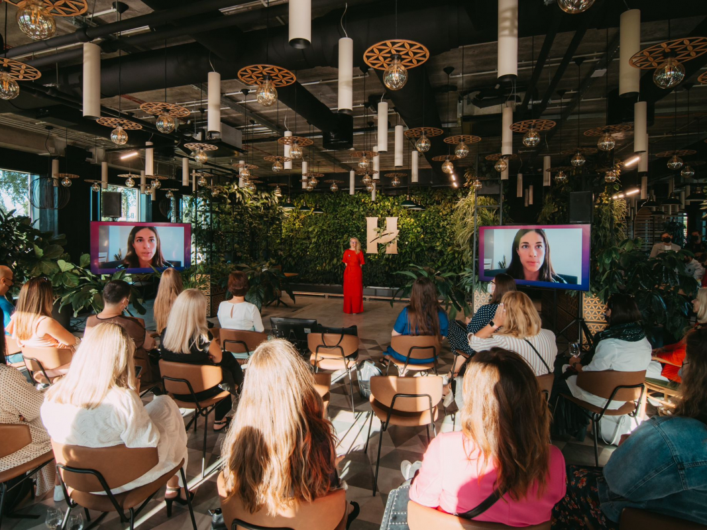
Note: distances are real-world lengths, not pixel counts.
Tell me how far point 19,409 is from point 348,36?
11.4ft

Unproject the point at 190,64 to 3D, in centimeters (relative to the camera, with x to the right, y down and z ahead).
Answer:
(-164, -201, 397)

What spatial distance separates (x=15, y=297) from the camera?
697 centimetres

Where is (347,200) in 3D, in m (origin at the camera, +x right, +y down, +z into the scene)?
(-0.20, -2.05, 12.71)

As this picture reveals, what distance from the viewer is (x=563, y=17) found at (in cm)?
307

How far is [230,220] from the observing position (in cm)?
814

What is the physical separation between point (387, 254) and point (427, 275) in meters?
7.15

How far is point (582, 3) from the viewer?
1.70 metres

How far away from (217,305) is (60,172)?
167 inches

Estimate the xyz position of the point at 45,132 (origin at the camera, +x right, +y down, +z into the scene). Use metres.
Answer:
(-6.06, -2.59, 7.67)

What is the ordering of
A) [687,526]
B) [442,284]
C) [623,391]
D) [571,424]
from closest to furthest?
[687,526] < [623,391] < [571,424] < [442,284]

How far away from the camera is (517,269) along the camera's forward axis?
560cm

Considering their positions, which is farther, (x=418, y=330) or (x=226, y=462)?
(x=418, y=330)

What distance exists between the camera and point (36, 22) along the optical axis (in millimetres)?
1955

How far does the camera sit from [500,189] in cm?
670

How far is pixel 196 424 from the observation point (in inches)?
135

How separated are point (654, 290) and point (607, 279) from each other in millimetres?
460

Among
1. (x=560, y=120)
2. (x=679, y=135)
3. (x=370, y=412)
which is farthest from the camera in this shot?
(x=679, y=135)

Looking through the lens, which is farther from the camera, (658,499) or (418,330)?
(418,330)

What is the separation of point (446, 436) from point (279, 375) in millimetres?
627

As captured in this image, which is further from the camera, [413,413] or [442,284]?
[442,284]

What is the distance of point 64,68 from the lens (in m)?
4.69

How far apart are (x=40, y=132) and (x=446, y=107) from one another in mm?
7738
